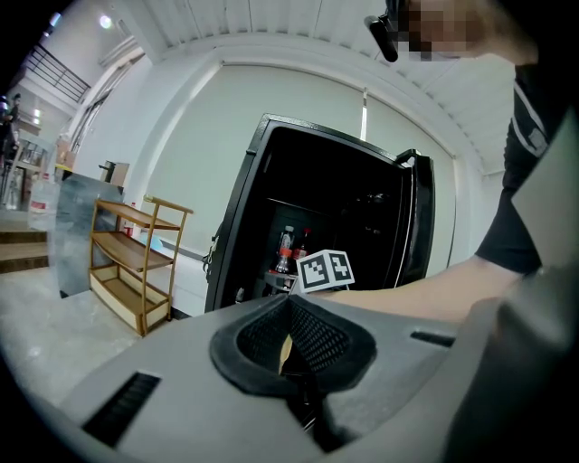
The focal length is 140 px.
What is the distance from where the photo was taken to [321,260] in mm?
241

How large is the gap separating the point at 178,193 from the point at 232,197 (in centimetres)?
104.8

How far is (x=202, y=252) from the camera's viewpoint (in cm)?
92.6

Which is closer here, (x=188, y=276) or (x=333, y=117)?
(x=188, y=276)

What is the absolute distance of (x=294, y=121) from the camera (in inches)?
10.03

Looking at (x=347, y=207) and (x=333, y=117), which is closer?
(x=347, y=207)

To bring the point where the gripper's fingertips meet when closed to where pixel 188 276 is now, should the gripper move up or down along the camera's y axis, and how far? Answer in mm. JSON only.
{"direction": "down", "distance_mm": 248}

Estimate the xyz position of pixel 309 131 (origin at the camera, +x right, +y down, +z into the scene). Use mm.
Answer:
(49, -207, 253)

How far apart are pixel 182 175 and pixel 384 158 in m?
1.298

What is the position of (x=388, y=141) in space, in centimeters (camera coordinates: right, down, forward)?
(103.8, -88.7, 105.7)

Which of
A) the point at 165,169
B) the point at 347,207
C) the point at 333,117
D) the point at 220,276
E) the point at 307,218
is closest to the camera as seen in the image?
the point at 220,276

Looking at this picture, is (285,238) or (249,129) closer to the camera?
(285,238)

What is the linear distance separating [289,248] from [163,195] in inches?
46.47

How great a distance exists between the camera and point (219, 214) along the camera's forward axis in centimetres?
93.9

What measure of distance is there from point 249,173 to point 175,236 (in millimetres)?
1137

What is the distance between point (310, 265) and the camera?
0.252m

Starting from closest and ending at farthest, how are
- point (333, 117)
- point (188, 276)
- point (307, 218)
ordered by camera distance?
1. point (307, 218)
2. point (188, 276)
3. point (333, 117)

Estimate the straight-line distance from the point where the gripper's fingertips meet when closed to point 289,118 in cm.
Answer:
33.4

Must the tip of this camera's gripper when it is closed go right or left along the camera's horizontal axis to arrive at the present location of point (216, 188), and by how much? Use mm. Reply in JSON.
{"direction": "left", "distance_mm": 536}

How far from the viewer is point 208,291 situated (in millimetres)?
233

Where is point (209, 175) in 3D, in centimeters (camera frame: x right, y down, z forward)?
(-59.9, -40.7, 93.7)

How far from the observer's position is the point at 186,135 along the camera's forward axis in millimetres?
924

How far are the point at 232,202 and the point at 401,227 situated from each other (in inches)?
13.81

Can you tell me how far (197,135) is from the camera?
36.71 inches

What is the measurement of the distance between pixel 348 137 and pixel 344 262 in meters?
0.272

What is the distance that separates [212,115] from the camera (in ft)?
3.101

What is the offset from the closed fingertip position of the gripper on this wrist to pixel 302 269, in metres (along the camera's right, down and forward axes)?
(0.023, 0.029, 0.149)
